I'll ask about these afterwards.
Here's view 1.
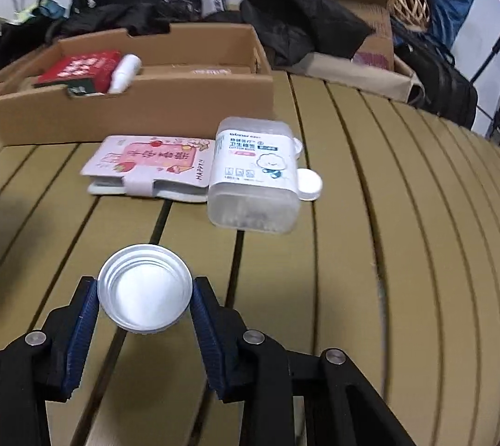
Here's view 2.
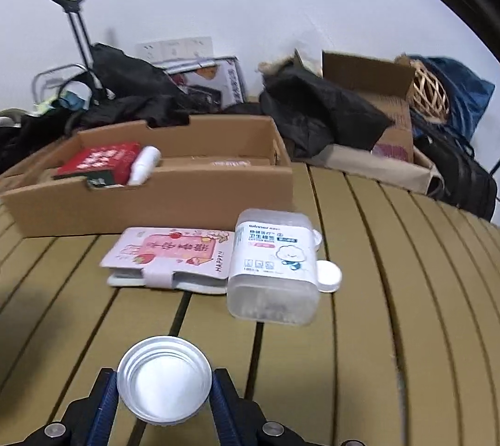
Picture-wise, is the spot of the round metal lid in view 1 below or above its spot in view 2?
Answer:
above
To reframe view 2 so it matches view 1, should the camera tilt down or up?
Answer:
down
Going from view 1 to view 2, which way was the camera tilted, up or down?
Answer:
up
